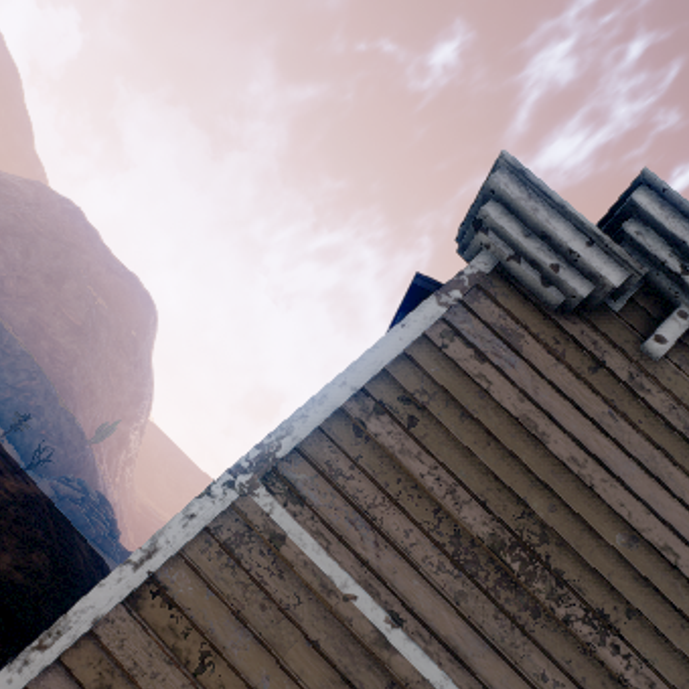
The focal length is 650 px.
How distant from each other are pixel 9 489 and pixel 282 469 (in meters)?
5.33

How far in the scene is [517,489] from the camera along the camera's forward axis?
4.31m

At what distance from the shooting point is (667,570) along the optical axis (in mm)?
4252

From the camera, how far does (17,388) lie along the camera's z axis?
60.7 meters

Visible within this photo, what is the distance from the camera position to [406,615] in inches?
149

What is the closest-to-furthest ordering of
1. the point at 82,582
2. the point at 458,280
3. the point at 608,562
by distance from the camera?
1. the point at 608,562
2. the point at 458,280
3. the point at 82,582

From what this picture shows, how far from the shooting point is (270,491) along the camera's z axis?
398cm

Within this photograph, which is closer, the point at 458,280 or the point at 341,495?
the point at 341,495

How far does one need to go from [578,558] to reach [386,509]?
1.31 metres

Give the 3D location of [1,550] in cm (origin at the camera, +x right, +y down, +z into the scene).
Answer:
(-361, 217, 637)

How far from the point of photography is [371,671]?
3580 mm

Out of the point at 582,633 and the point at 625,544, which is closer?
the point at 582,633

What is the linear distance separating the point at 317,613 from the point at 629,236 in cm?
374

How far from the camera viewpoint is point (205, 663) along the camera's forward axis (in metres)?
3.44

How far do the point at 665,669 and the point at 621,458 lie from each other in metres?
1.39

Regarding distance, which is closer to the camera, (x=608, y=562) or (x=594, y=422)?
(x=608, y=562)

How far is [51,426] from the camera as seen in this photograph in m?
61.4

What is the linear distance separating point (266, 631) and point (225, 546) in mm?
557

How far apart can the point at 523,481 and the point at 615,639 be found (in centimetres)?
113

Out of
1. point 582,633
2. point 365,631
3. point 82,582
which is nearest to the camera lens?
point 365,631

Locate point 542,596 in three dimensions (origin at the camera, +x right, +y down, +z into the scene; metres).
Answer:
(1.25, 1.61, 3.99)

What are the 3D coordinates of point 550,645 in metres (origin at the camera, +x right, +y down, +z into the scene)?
(1.27, 1.87, 3.85)

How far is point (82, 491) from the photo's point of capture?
56.2 m
